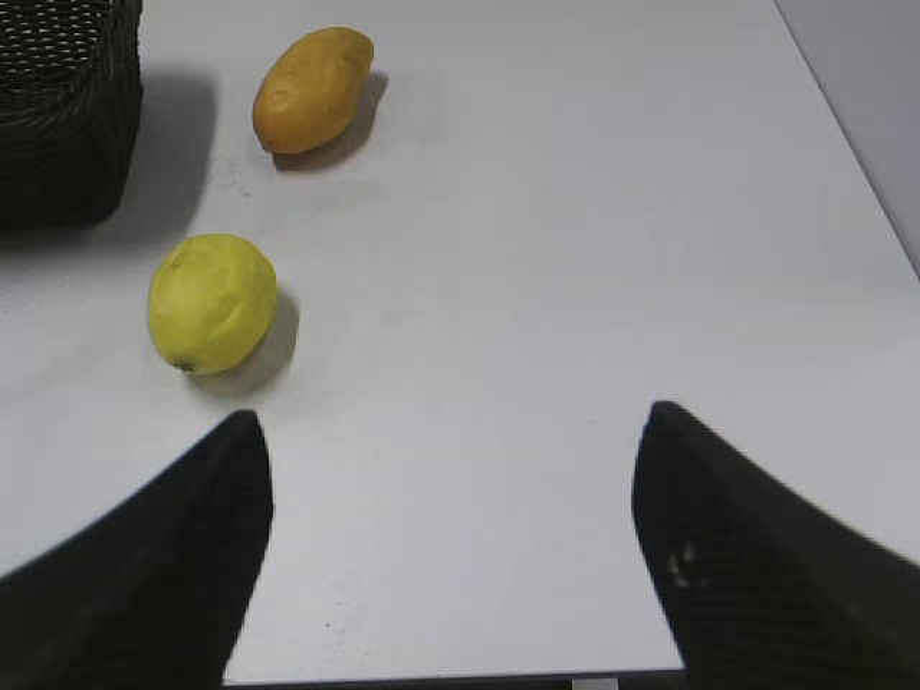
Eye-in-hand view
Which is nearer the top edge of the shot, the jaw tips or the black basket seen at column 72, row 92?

the black basket seen at column 72, row 92

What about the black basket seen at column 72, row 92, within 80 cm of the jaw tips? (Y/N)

Y

